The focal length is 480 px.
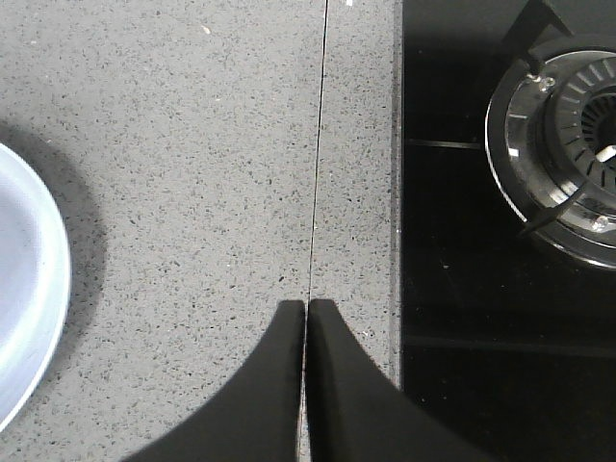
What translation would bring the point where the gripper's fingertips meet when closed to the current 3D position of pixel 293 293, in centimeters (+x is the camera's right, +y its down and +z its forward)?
(-1.1, 2.0, 19.0)

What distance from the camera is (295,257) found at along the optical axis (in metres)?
0.318

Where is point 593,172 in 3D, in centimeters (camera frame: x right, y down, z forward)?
(18.1, -2.8, 30.7)

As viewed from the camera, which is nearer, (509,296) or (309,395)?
(309,395)

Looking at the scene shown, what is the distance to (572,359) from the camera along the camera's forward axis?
0.301m

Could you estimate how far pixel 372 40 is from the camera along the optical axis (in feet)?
1.232

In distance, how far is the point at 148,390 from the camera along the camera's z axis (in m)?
0.287

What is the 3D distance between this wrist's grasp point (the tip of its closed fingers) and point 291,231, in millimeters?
204

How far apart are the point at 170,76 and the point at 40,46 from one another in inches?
3.96

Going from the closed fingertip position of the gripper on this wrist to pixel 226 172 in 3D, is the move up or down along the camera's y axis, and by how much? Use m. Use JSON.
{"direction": "up", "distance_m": 0.061}

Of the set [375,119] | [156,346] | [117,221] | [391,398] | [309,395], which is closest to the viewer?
[391,398]

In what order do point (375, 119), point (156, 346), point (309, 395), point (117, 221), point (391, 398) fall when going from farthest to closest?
point (375, 119), point (117, 221), point (156, 346), point (309, 395), point (391, 398)

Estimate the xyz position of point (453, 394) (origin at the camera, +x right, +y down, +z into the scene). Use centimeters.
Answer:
(8.7, 10.8, 29.2)

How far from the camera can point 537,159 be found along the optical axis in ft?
1.074

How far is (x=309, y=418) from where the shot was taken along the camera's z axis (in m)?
0.108

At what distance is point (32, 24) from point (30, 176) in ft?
0.483

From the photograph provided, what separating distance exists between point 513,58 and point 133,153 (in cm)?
29.1

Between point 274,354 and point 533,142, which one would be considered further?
point 533,142

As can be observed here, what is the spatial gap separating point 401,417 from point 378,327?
241 millimetres

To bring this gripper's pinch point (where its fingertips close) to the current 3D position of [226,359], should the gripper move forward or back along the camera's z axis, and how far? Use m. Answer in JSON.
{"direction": "forward", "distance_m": 0.174}

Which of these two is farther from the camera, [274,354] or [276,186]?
[276,186]

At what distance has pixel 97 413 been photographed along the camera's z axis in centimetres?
28.1

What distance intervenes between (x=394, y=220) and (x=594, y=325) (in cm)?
14.2

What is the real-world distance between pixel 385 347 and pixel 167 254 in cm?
15.3

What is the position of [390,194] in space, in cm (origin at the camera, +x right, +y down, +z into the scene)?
(5.6, -1.5, 33.5)

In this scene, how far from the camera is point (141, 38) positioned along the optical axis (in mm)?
366

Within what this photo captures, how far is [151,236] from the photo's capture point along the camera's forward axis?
0.318 m
